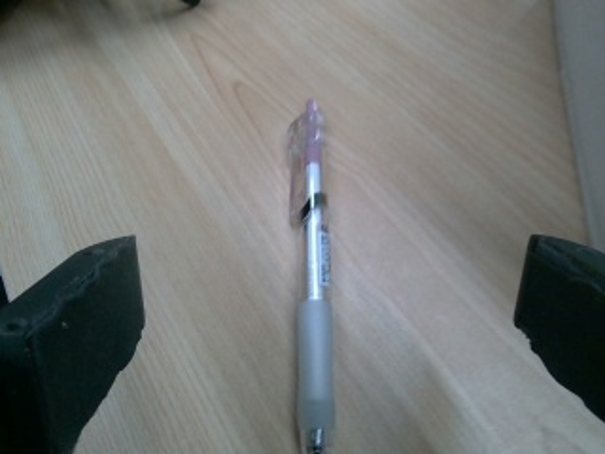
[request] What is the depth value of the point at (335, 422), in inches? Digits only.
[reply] 4.9
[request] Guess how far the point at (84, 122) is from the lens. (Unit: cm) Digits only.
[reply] 19.7
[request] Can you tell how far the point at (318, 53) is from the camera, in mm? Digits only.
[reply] 213
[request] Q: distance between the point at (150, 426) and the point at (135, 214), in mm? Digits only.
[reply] 82
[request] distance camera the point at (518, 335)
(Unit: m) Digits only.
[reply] 0.136
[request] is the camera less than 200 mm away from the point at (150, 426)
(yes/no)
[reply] yes
